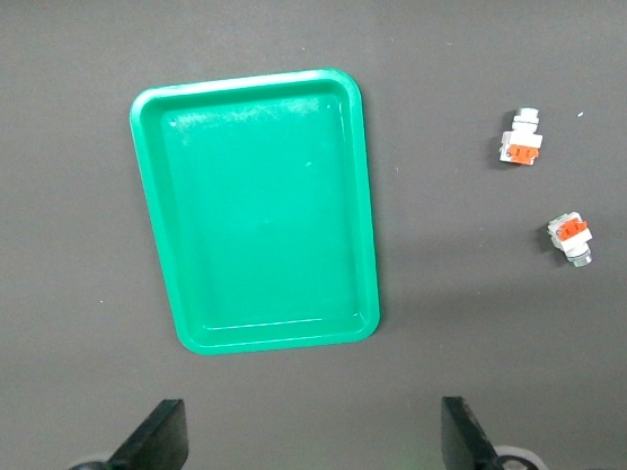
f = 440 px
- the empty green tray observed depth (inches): 21.6
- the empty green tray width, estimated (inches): 10.3
